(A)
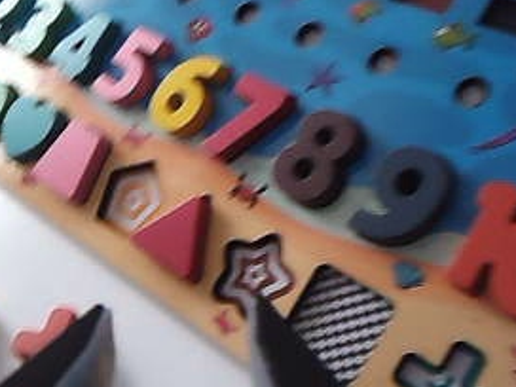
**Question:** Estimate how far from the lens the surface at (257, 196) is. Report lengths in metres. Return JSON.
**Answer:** {"estimate_m": 0.329}

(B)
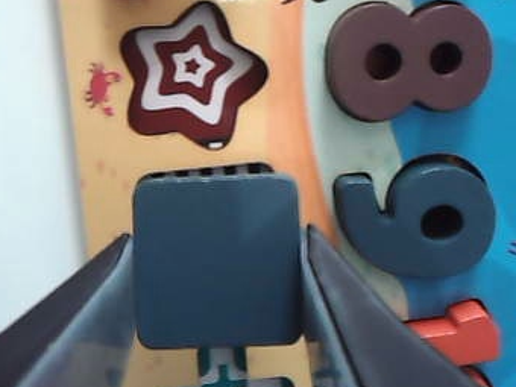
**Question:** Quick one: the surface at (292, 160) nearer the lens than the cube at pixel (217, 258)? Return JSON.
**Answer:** {"estimate": false}

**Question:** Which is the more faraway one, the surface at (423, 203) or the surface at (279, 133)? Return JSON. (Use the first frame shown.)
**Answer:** {"estimate": "surface at (279, 133)"}

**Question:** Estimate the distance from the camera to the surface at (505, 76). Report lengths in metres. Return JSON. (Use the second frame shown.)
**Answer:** {"estimate_m": 0.164}

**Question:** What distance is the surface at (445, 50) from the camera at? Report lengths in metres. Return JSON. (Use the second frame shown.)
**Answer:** {"estimate_m": 0.158}

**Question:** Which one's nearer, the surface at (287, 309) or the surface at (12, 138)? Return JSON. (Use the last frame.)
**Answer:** {"estimate": "surface at (287, 309)"}

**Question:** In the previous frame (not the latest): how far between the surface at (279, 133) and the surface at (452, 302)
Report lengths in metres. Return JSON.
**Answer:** {"estimate_m": 0.097}

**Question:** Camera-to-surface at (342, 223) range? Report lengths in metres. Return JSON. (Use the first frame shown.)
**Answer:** {"estimate_m": 0.308}

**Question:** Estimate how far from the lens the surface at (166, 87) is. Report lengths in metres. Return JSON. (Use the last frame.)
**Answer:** {"estimate_m": 0.160}

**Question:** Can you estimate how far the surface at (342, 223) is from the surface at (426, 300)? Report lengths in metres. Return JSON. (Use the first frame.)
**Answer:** {"estimate_m": 0.042}

